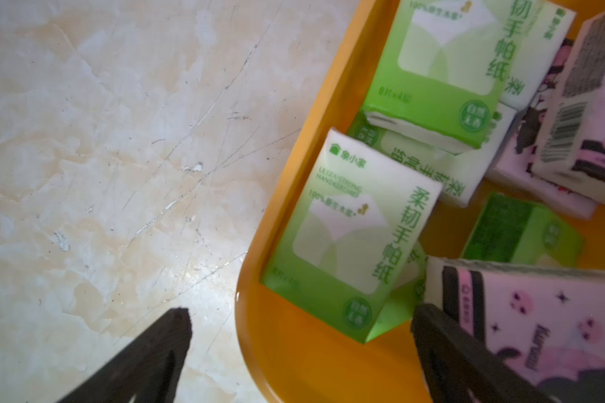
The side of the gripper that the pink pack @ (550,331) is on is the right.
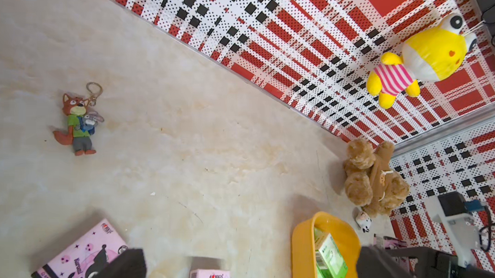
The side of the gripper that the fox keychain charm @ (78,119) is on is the left.
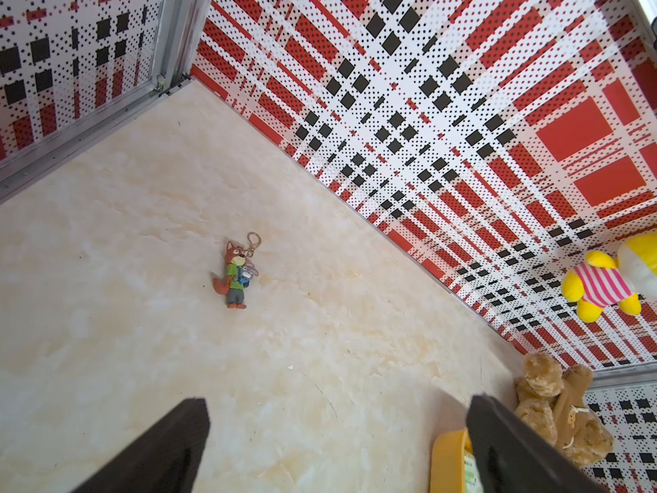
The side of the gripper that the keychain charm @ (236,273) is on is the left.
